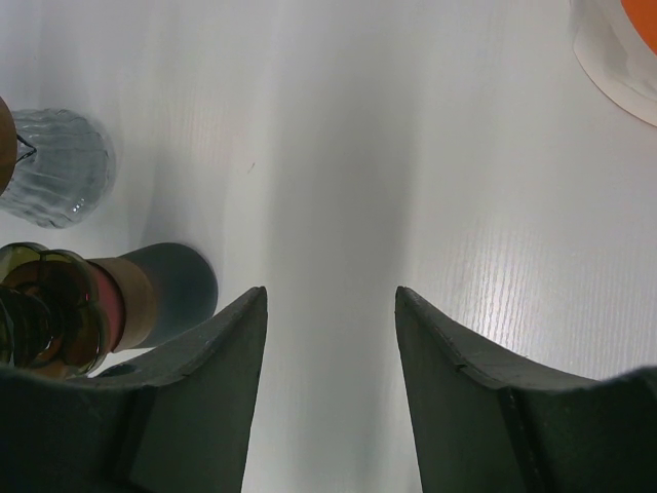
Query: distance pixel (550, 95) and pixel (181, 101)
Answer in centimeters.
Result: Roughly 30.1 centimeters in a straight line.
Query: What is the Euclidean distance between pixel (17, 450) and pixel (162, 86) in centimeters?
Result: Estimated: 38.3 centimeters.
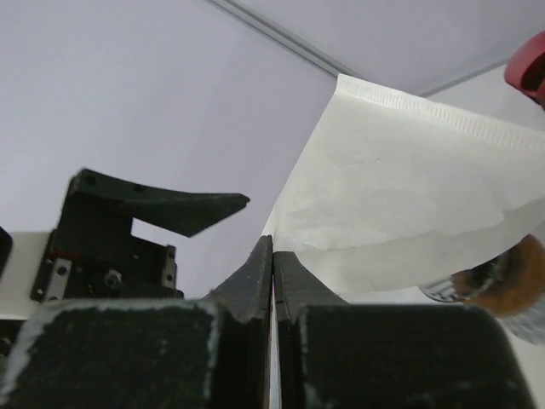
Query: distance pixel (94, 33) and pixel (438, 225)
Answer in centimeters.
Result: Roughly 80.1 centimeters in a straight line.
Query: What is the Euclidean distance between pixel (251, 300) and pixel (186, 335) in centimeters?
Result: Estimated: 4.8 centimeters.
